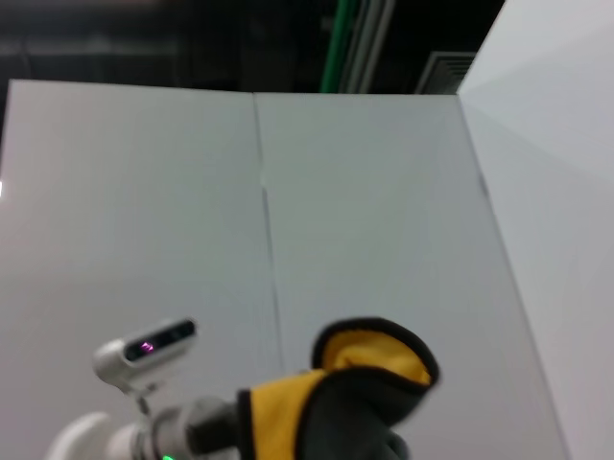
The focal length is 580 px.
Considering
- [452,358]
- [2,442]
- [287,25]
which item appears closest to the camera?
[2,442]

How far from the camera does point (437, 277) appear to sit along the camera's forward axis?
34.12 inches

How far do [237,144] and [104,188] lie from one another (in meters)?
0.210

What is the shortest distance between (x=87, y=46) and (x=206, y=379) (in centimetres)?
249.8

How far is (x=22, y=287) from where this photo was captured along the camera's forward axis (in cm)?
74.1

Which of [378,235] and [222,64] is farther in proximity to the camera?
[222,64]

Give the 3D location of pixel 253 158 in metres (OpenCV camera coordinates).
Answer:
(-0.093, -0.114, 0.907)

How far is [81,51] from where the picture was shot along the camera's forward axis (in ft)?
9.184

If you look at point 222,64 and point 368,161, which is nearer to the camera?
point 368,161

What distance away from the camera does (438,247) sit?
2.928 ft

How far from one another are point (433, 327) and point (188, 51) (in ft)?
7.605

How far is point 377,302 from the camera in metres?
0.826

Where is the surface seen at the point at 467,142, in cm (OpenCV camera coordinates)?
(26.7, -15.5, 100.9)

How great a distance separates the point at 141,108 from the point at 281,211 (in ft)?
0.915

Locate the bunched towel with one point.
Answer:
[355,403]

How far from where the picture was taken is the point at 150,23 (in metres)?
2.665

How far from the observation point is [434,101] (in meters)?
1.039

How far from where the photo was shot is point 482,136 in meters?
0.999
